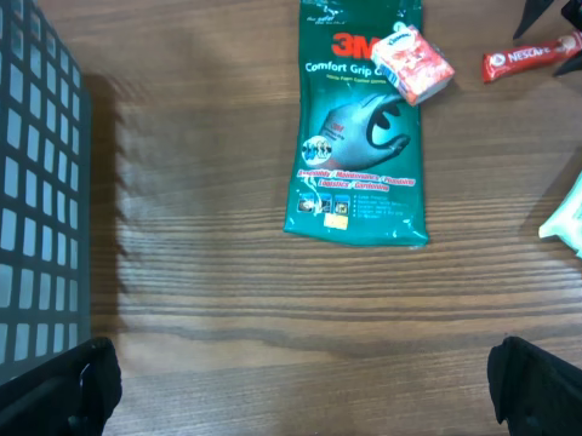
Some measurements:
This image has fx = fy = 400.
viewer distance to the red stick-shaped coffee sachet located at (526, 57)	41 cm.
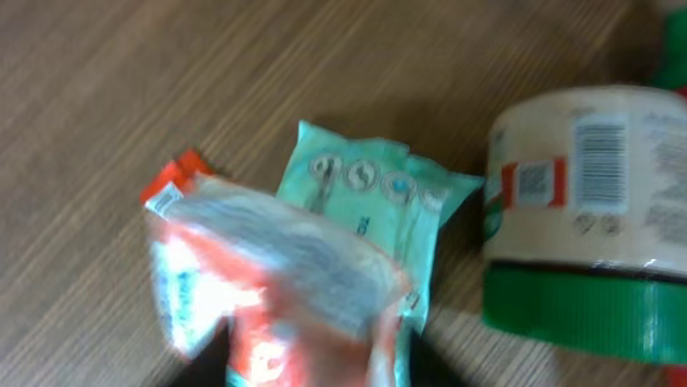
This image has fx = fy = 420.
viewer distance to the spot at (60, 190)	20 cm.
